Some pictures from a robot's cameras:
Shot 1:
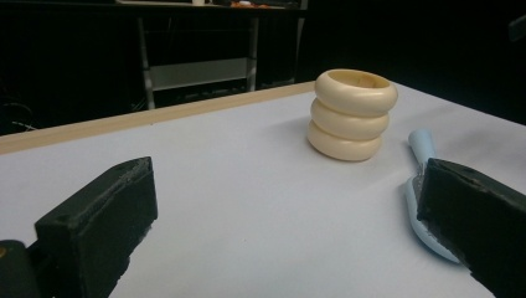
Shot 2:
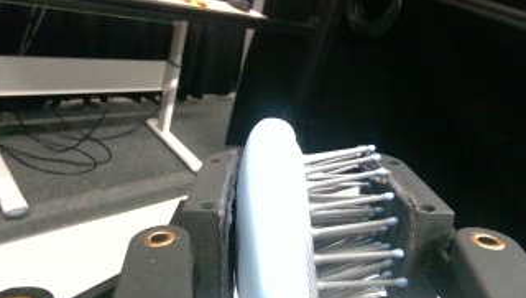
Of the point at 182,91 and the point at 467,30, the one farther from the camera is the point at 182,91.
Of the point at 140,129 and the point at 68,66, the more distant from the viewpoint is the point at 140,129.
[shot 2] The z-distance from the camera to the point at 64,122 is 170 cm.
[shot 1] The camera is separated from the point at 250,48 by 185 cm.
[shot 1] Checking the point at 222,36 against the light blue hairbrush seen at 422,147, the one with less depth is the light blue hairbrush seen at 422,147.
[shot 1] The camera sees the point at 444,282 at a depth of 22 cm.
